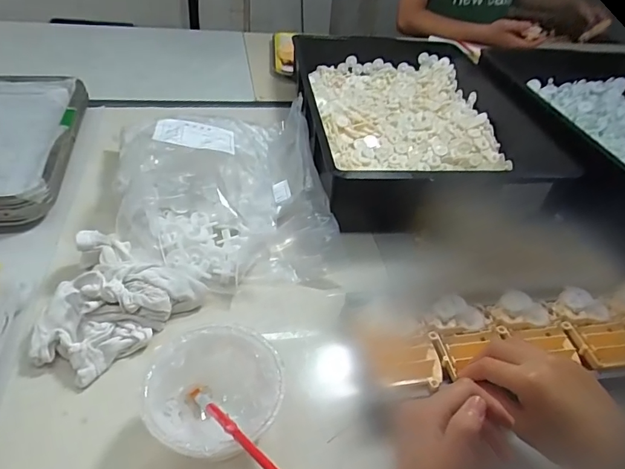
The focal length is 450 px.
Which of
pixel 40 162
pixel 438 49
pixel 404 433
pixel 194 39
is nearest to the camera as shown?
pixel 404 433

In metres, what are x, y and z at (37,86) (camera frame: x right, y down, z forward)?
(-0.462, -0.248, 0.764)

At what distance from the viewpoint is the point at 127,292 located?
1.481ft

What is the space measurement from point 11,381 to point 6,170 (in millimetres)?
295

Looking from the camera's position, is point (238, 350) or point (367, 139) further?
point (367, 139)

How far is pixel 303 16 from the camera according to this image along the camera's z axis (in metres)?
2.25

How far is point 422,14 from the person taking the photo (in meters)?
1.35

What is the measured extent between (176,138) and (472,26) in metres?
1.01

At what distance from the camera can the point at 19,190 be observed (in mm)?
545

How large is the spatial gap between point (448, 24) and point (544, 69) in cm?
44.6

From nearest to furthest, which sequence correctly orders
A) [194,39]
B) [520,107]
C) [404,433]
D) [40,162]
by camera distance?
1. [404,433]
2. [40,162]
3. [520,107]
4. [194,39]

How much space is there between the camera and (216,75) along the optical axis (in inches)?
38.19

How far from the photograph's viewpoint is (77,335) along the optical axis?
1.421 ft

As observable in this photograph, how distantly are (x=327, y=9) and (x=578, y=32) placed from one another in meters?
1.17

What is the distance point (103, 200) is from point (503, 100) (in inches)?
25.74

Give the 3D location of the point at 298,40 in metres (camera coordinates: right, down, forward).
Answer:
(-0.027, -0.370, 0.869)

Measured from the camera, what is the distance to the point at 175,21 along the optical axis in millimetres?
2253

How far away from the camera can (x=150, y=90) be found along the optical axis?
0.90m

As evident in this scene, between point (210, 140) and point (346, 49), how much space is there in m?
0.48

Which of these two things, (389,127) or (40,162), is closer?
(40,162)

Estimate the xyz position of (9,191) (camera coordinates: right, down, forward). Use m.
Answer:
(-0.363, -0.051, 0.545)

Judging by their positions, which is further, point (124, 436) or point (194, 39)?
point (194, 39)

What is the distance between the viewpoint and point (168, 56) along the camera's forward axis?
1.02 metres
